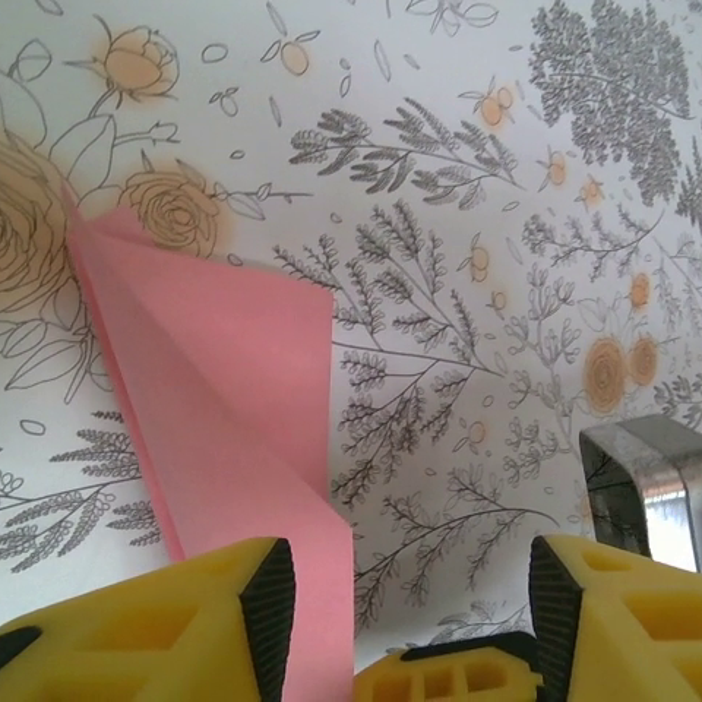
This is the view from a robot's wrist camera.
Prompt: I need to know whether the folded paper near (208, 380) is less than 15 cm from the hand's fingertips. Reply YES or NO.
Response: YES

